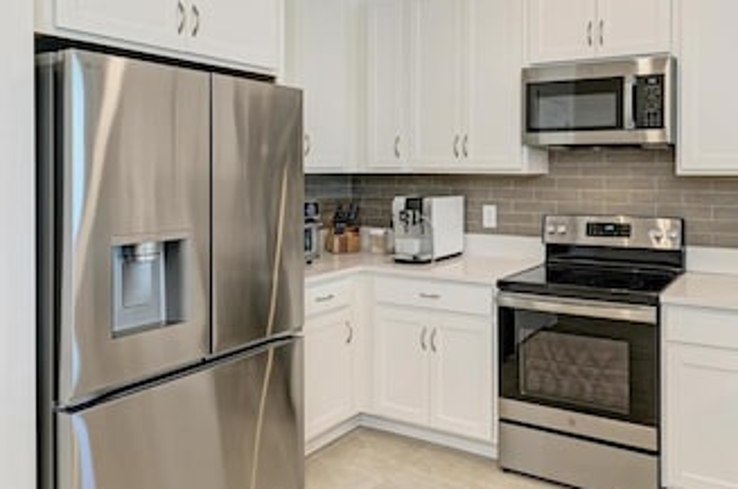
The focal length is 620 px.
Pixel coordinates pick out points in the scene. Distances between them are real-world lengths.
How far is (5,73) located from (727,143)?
2494mm

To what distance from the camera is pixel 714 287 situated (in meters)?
2.36

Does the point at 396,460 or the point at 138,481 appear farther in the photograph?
the point at 396,460

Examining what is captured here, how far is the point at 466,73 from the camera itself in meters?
3.09

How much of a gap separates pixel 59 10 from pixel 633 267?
2484mm

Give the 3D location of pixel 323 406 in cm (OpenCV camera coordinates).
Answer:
(-17, 74, 311)

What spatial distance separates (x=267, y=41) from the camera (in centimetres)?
270

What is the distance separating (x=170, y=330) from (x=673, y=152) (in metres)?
2.23

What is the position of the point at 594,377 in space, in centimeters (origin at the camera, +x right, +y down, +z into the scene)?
(95, 56, 252)

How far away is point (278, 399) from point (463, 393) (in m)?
0.84

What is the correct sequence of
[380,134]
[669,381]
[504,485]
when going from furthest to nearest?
[380,134]
[504,485]
[669,381]

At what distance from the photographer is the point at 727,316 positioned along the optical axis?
214 centimetres

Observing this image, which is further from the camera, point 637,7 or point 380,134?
point 380,134

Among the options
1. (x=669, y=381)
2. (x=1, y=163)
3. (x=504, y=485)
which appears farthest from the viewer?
(x=504, y=485)

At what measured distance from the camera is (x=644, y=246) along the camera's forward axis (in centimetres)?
281

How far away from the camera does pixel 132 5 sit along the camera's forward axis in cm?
221

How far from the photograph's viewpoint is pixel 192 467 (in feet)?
7.78

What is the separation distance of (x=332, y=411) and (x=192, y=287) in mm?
1160

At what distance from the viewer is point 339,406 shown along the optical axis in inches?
126

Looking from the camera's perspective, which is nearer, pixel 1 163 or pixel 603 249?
pixel 1 163

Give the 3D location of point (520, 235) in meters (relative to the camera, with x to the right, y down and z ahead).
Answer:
(0.84, -0.05, 3.32)

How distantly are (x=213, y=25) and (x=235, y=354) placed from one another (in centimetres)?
125

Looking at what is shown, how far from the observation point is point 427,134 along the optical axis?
330 centimetres
